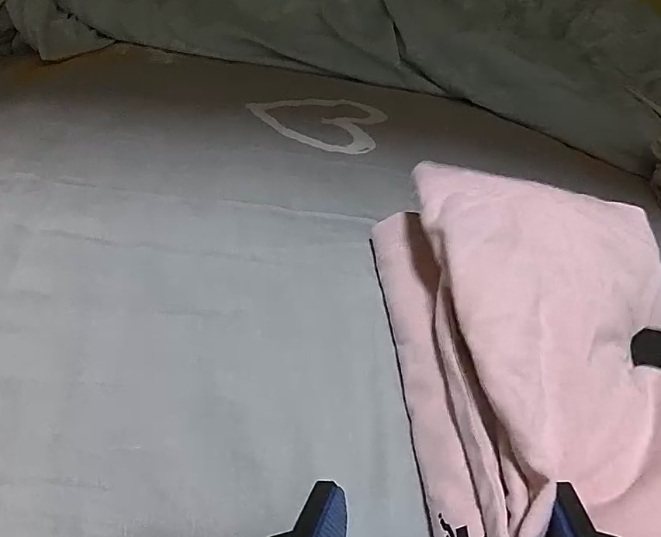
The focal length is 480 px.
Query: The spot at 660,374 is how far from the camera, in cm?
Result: 13.8 cm
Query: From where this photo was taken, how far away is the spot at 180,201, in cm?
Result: 21.0 cm
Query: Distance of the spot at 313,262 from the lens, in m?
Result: 0.189 m
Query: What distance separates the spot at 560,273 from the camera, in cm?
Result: 15.3 cm
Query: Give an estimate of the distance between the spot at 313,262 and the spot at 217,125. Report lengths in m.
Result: 0.165 m
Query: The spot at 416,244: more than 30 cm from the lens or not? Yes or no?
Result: no
